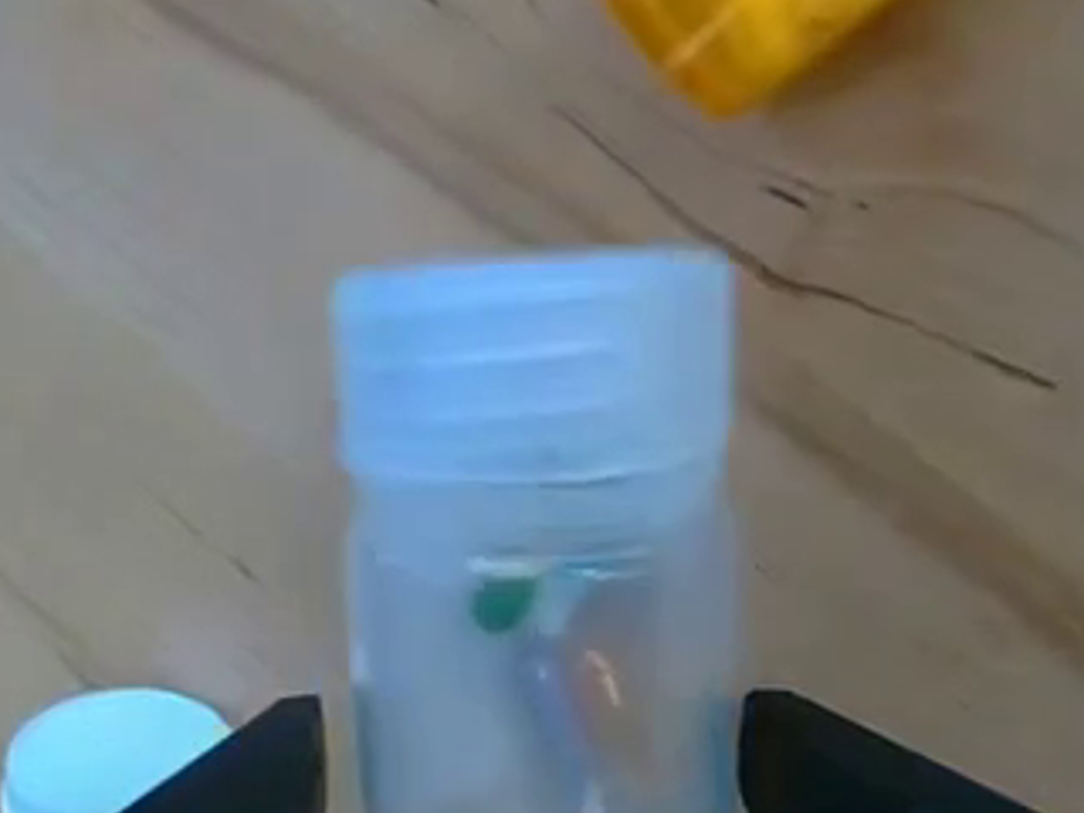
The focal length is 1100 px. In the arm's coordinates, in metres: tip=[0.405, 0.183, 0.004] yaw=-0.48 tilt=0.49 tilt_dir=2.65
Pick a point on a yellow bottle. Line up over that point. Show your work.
Yellow bottle: at (736, 8)
Spot straight below the gripper: (560, 736)
Error right in the picture: about 0.012 m
Error up in the picture: about 0.065 m
Picture right, in the arm's axes = (cos(yaw), sin(yaw)) = (cos(-0.48), sin(-0.48)) = (0.887, -0.462)
Picture up, in the arm's axes = (-sin(yaw), cos(yaw)) = (0.462, 0.887)
Move = error right * picture right + error up * picture up = 0.012 * (0.887, -0.462) + 0.065 * (0.462, 0.887) = (0.041, 0.052) m
Goal = tip + move = (0.405, 0.183) + (0.041, 0.052) = (0.446, 0.235) m
Length of the move = sqrt(0.041^2 + 0.052^2) = 0.066 m
Lined up already (within 0.02 m)? 0.066 >= 0.02, so no
